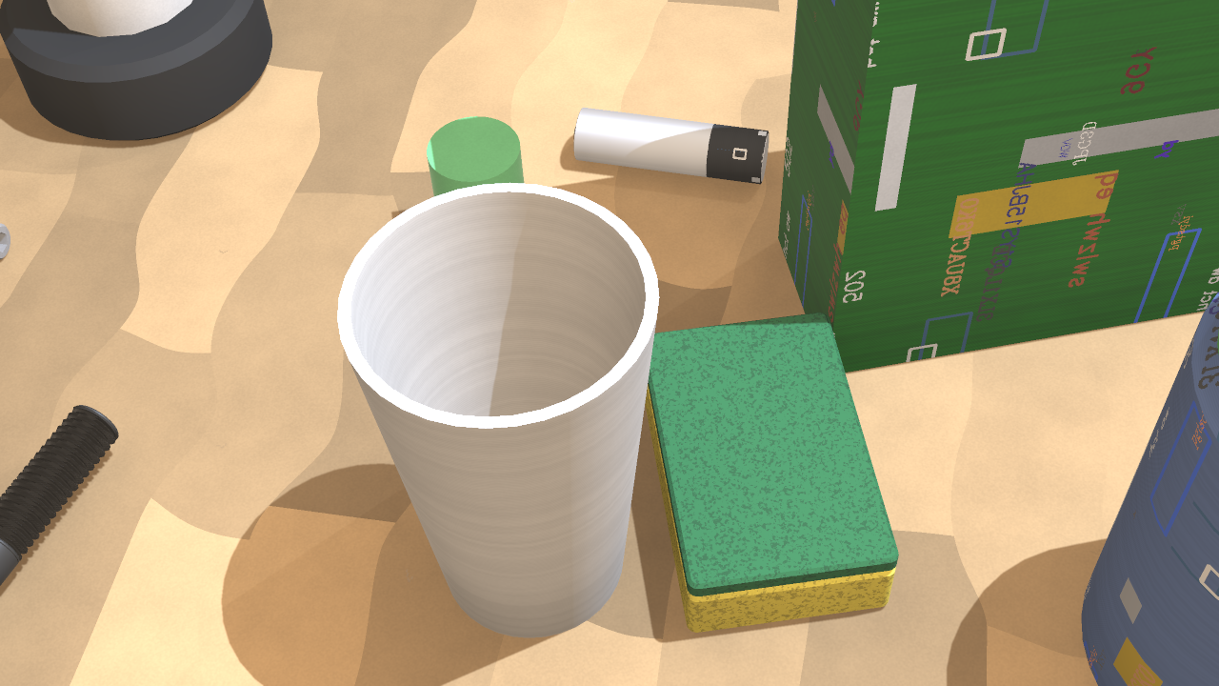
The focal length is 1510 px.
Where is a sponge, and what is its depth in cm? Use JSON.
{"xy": [766, 474], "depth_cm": 41.1}
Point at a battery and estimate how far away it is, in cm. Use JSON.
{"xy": [671, 145], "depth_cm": 50.9}
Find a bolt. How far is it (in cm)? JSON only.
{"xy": [50, 481], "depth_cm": 42.8}
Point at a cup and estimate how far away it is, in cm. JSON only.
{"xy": [502, 345], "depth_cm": 39.7}
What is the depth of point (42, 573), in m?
0.43
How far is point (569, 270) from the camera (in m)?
0.37
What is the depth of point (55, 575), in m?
0.43
